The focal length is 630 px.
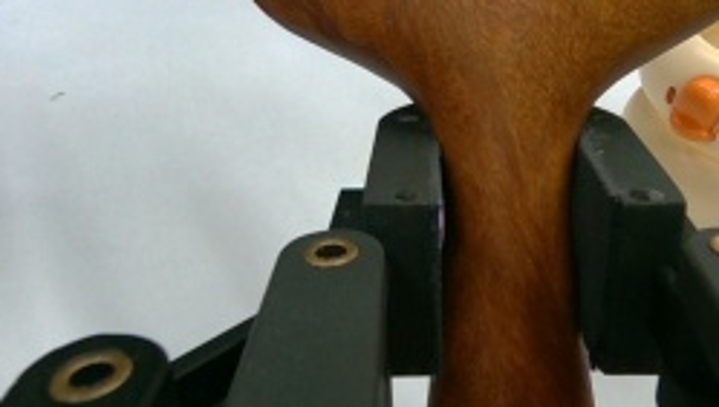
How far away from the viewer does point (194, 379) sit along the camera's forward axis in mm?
71

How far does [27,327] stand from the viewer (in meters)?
0.24

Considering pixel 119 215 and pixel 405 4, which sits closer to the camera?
pixel 405 4

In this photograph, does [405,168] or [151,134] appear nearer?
[405,168]

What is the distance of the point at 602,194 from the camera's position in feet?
0.23

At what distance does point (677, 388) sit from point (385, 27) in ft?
0.18

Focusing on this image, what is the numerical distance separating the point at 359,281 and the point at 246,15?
1.314ft

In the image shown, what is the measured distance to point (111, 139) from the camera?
32.3cm

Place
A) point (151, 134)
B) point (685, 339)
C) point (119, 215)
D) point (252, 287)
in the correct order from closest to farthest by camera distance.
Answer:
point (685, 339), point (252, 287), point (119, 215), point (151, 134)

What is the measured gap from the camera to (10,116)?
337mm

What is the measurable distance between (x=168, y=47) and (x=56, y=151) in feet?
0.36

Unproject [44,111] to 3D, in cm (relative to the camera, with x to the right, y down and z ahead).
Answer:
(-15.7, -4.7, 34.1)

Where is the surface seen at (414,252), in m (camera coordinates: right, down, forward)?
(0.007, 0.006, 0.073)

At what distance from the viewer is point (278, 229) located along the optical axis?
275 mm

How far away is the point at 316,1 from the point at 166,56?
33.2 cm

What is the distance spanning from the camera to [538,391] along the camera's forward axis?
7.8 centimetres

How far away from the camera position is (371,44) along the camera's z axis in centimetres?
8.0

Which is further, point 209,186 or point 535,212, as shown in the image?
point 209,186

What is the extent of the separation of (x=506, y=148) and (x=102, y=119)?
0.982 feet

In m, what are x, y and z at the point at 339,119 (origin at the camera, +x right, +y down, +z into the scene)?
(-0.010, -0.045, 0.339)

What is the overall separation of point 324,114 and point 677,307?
0.948 ft

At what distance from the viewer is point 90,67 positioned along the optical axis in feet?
1.23

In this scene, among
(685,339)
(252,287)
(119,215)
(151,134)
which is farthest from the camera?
(151,134)
